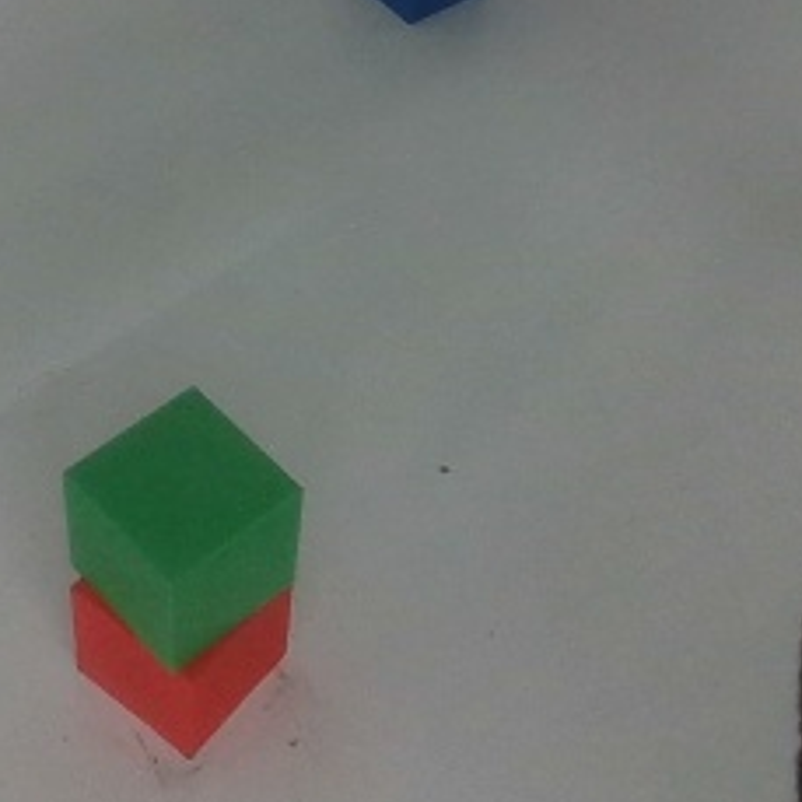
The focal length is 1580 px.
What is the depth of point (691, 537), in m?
0.562
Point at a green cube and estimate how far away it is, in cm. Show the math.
Position in the image: (176, 495)
Edges: (97, 590), (270, 458)
Apparent size = √((270 − 97)² + (590 − 458)²) = 218 px
Real size ≈ 6.5 cm
Distance from the camera = focal length × real size ÷ apparent size = 1580 × 6.5 ÷ 218 = 47.1 cm
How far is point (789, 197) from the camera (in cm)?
67.0
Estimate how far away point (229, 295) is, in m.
0.633
